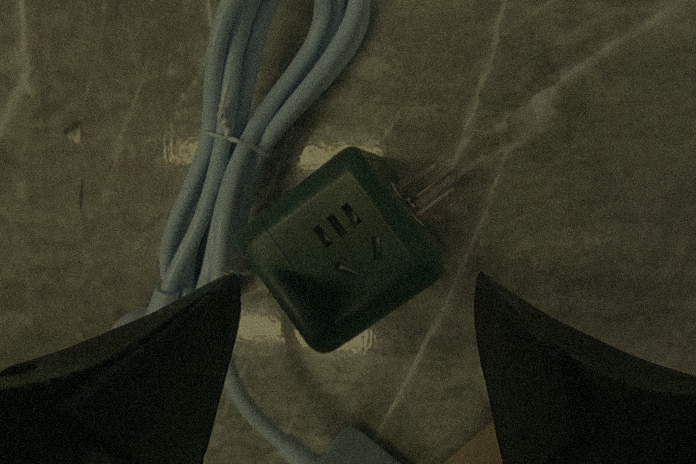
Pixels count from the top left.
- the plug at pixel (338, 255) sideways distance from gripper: left 0.2 inches
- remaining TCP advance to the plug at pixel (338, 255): 0.6 inches
